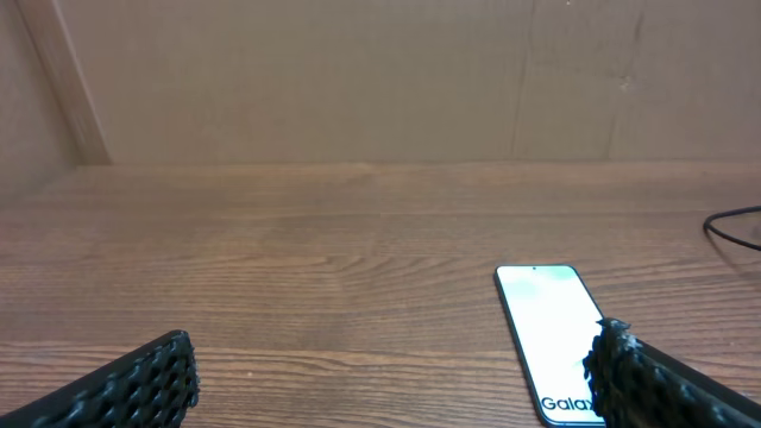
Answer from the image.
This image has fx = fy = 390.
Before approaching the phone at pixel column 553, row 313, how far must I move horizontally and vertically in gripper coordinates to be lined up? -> Right: 0.142 m; down: 0.140 m.
